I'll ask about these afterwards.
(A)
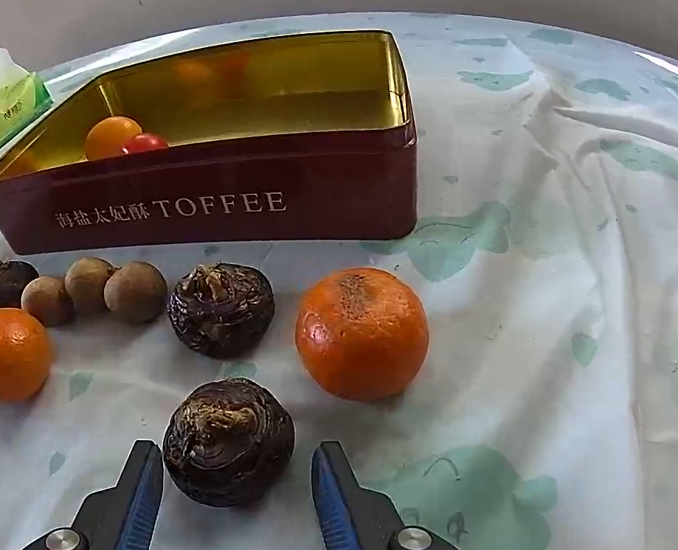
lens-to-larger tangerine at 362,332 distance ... 12.4 cm
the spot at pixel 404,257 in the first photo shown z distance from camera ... 18.8 cm
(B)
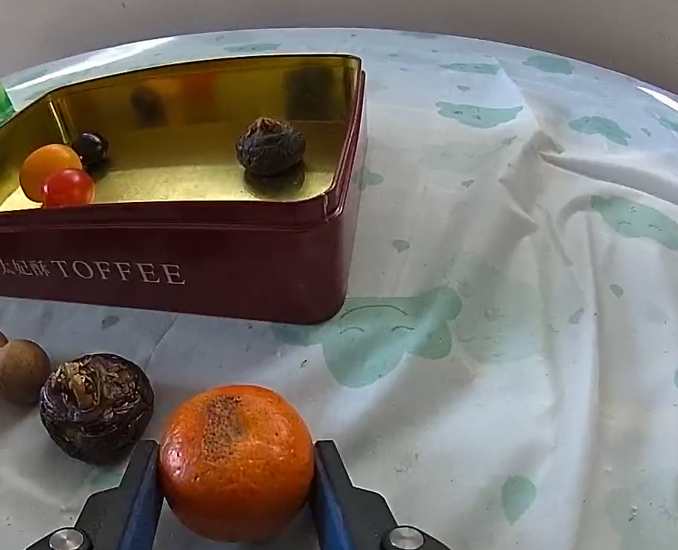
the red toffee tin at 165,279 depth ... 15.8 cm
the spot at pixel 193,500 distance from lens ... 8.9 cm
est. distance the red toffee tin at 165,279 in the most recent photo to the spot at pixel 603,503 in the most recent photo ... 16.9 cm
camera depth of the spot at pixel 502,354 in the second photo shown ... 14.9 cm
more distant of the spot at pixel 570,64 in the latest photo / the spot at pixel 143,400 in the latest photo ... the spot at pixel 570,64 in the latest photo
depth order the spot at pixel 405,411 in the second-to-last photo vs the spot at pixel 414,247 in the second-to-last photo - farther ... the spot at pixel 414,247 in the second-to-last photo
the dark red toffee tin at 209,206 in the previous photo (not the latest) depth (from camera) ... 19.4 cm
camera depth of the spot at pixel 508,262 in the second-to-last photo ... 17.8 cm
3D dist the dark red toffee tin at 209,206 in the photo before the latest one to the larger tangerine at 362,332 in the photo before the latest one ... 10.5 cm
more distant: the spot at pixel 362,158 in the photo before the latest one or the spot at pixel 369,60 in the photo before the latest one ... the spot at pixel 369,60 in the photo before the latest one
